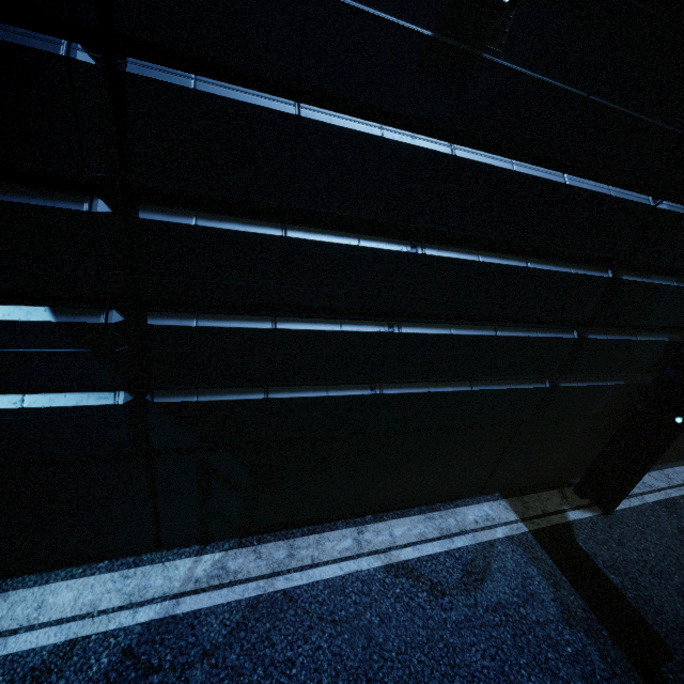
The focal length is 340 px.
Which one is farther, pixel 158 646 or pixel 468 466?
pixel 468 466

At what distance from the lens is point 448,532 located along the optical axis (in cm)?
632

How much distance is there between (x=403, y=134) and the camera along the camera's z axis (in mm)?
3055

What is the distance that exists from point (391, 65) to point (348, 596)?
6.51 meters

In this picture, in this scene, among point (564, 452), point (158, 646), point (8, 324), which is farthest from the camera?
point (564, 452)

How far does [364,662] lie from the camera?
4449mm

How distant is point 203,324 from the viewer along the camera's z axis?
10.9 feet

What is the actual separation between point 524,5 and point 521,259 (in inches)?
91.8

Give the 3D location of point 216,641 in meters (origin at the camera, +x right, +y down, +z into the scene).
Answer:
(-1.59, 3.81, 4.34)

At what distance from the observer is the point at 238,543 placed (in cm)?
545

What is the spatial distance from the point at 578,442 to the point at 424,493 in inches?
145

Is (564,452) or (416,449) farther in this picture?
(564,452)

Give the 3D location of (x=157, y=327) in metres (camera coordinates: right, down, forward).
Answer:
(-1.73, -0.14, 3.21)

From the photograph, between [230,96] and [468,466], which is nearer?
[230,96]

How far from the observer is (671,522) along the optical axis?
7617 mm

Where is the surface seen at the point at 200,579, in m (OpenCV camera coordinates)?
(-2.03, 3.41, 4.91)

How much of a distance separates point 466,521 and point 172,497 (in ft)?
17.3

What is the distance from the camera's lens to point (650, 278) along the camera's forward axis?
505cm

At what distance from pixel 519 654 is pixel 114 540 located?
19.4ft

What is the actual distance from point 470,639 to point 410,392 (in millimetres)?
3687

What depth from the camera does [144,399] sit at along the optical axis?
13.1 ft

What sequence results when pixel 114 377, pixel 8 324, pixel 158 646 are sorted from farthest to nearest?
pixel 158 646
pixel 114 377
pixel 8 324

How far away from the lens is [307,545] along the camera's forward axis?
18.5ft
